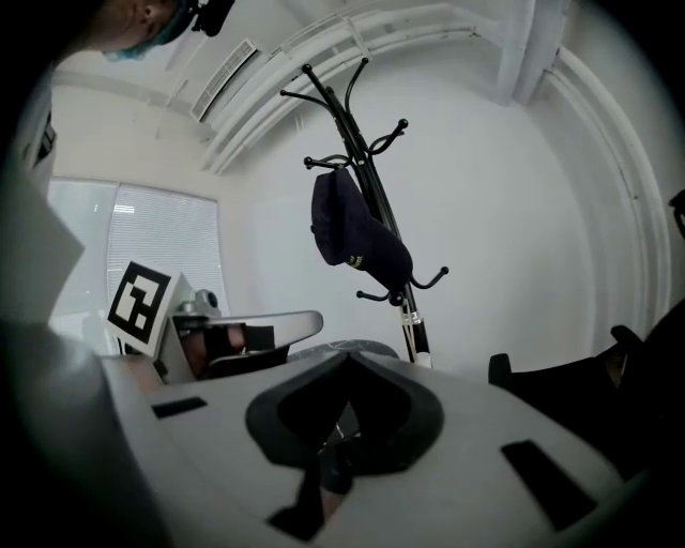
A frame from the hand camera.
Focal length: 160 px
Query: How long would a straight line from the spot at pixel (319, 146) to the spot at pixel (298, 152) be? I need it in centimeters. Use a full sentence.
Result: A straight line from the spot at pixel (319, 146) to the spot at pixel (298, 152) would be 24.4 centimeters long.
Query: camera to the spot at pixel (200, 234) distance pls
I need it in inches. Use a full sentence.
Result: The camera sees the spot at pixel (200, 234) at a depth of 50.9 inches.
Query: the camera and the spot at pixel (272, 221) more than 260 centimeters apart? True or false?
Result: false
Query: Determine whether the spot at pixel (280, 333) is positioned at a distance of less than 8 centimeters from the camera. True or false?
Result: false
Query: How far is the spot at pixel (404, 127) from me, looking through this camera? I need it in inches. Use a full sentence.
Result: From where the picture was taken, the spot at pixel (404, 127) is about 10.1 inches away.
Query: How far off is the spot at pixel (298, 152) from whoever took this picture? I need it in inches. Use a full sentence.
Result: From the viewpoint of this photo, the spot at pixel (298, 152) is 49.2 inches away.
